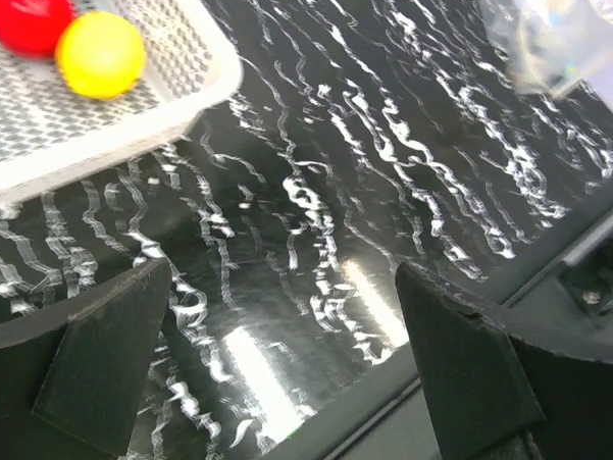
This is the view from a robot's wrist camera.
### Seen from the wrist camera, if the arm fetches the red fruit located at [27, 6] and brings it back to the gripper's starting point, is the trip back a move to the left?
no

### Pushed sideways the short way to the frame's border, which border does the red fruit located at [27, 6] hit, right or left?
left

